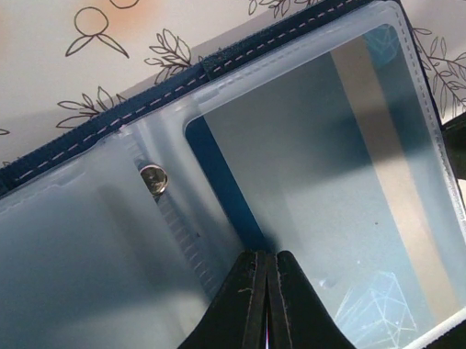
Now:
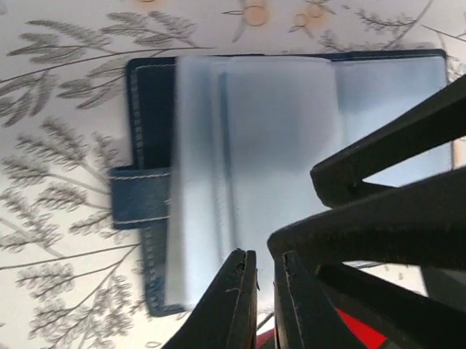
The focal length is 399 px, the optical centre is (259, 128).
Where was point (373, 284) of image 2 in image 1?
moved
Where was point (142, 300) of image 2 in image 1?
out of view
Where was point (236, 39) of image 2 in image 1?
out of view
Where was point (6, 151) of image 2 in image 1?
out of view
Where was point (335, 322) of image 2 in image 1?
on the gripper
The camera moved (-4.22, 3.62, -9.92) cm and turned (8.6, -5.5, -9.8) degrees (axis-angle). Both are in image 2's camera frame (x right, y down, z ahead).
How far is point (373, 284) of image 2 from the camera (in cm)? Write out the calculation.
Same point in image 1: it moved, so can't triangulate
Depth ~ 10.6 cm
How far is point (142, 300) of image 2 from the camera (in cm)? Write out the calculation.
Same point in image 1: out of view, so can't triangulate
Depth ~ 16.2 cm
